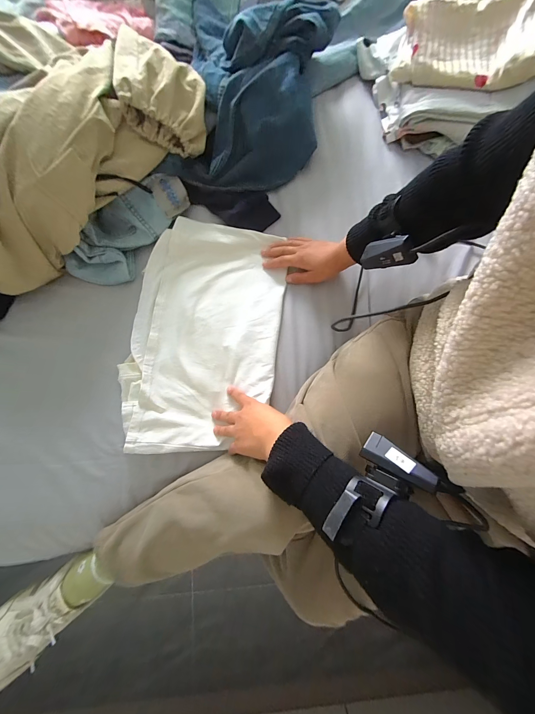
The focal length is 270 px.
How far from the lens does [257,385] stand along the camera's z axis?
45.0 cm

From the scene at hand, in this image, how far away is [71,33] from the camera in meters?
0.532

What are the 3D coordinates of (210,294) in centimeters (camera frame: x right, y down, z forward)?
(-10.5, -11.6, 50.2)

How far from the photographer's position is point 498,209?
0.270 m

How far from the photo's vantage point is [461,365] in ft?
0.589

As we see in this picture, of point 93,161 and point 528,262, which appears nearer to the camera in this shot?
point 528,262

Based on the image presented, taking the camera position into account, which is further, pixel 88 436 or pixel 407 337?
pixel 88 436

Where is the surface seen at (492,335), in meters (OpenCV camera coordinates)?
(0.141, -0.013, 0.163)

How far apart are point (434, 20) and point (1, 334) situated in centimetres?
97.5

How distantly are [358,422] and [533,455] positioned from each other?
0.219 meters

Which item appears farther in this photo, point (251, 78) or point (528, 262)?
point (251, 78)

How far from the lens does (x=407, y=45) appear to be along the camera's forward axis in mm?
511

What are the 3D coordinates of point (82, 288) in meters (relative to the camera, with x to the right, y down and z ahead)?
(-0.341, -0.127, 0.510)

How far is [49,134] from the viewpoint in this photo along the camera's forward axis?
15.46 inches

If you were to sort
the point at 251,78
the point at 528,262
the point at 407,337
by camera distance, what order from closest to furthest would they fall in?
the point at 528,262 → the point at 407,337 → the point at 251,78

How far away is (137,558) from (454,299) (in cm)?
53.0

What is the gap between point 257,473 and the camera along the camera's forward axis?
343 millimetres

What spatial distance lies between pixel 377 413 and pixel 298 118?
57.9 centimetres

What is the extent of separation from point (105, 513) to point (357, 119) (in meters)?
0.909

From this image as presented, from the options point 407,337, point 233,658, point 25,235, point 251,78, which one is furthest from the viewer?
point 233,658

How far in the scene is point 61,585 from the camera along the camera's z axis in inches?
16.75

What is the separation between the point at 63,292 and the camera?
50.8 centimetres

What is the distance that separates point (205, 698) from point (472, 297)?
43.36 inches
